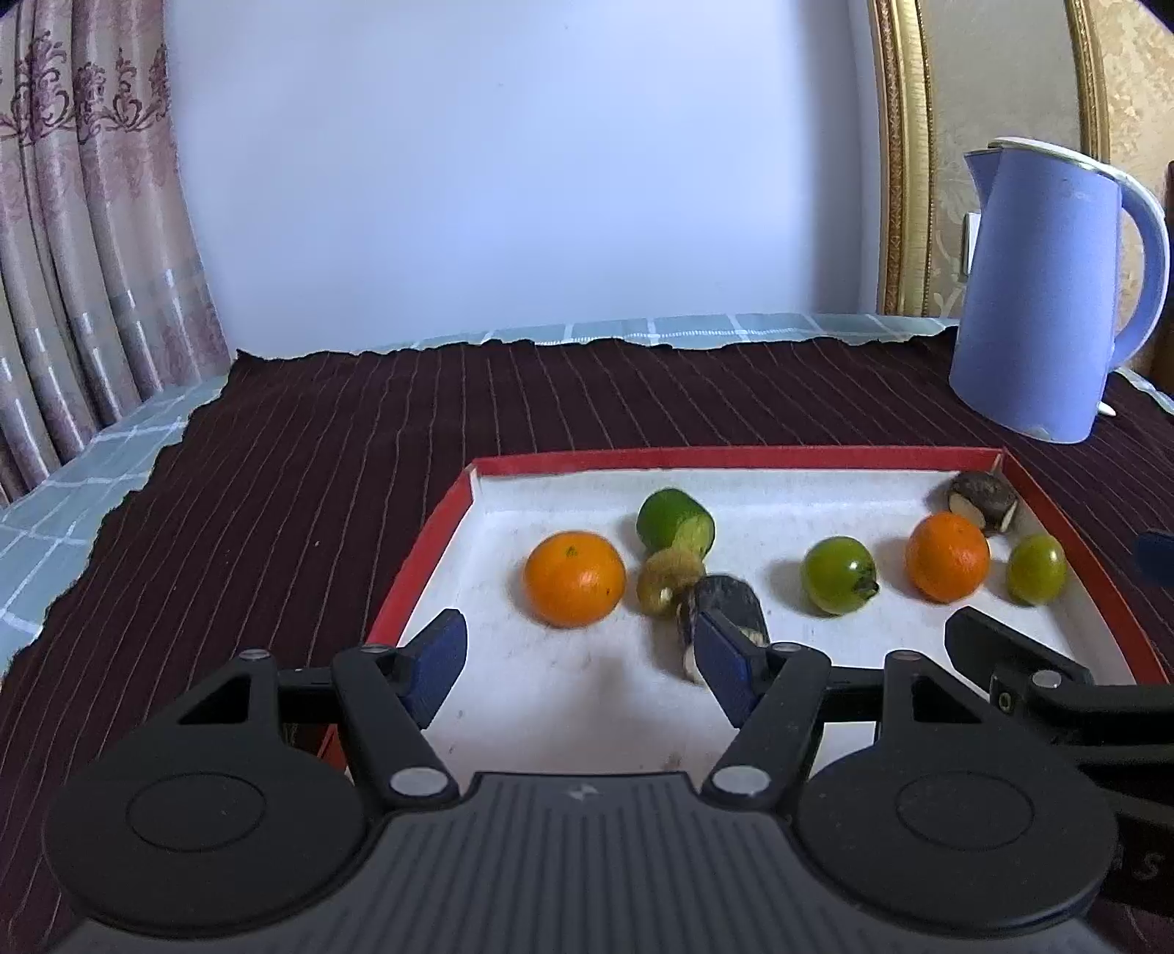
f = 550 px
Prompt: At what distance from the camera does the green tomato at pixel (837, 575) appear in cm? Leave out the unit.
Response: 20.4

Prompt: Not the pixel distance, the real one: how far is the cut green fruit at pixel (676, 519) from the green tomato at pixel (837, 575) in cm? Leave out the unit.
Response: 7.5

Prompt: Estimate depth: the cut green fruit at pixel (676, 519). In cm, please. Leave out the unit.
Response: 23.9

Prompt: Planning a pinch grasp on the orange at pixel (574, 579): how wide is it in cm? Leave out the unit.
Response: 4.3

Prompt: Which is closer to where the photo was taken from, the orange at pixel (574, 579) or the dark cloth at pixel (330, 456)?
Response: orange

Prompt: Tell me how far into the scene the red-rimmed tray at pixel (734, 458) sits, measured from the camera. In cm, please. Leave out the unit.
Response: 27.0

